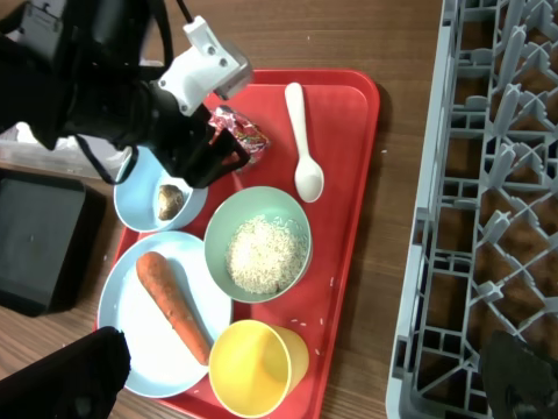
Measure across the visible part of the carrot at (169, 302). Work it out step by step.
Physical size ≈ 13.4 cm
Opposite edges: (145, 253), (198, 361)
Size in pixels = sqrt((198 - 145)^2 + (361 - 253)^2) = 120 px
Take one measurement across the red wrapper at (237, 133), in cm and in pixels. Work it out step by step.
Physical size ≈ 7.8 cm
Opposite edges: (217, 107), (258, 160)
Size in pixels = sqrt((258 - 217)^2 + (160 - 107)^2) = 67 px
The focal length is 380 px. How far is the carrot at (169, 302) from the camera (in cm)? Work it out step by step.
Distance = focal length * physical size / size in pixels = 380 * 13.4 / 120 = 42.4 cm
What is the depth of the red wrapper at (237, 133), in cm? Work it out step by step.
Distance = focal length * physical size / size in pixels = 380 * 7.8 / 67 = 44.2 cm
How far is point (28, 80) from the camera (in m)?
0.227
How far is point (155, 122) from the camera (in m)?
0.319
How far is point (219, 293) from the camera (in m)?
0.425
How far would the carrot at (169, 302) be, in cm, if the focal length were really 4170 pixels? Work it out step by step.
Distance = focal length * physical size / size in pixels = 4170 * 13.4 / 120 = 465.6 cm
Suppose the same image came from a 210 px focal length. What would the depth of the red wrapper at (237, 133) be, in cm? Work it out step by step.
Distance = focal length * physical size / size in pixels = 210 * 7.8 / 67 = 24.4 cm
